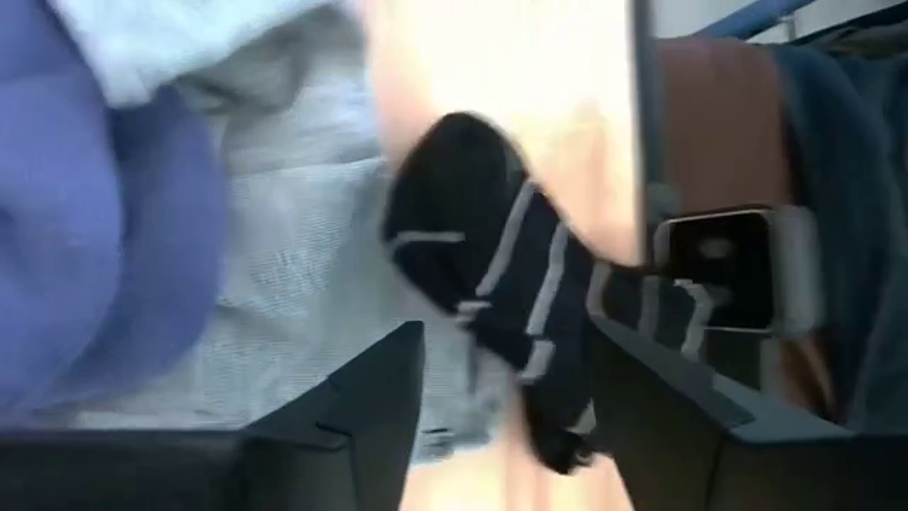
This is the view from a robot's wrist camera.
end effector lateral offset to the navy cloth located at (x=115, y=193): 0.065 metres to the left
